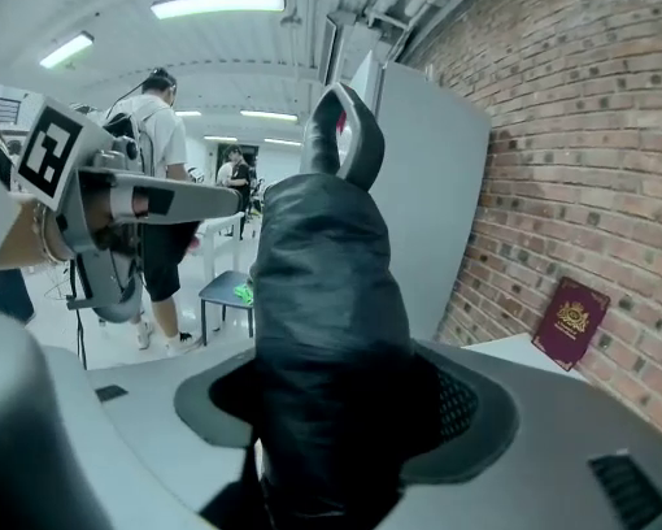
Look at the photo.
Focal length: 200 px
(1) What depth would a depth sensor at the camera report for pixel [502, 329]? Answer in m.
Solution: 0.581
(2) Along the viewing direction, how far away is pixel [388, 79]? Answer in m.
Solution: 0.452
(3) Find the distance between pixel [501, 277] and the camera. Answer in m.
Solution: 0.606
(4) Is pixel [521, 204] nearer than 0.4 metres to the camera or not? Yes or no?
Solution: no
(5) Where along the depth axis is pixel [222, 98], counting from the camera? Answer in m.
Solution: 3.103
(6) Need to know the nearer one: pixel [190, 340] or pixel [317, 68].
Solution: pixel [190, 340]
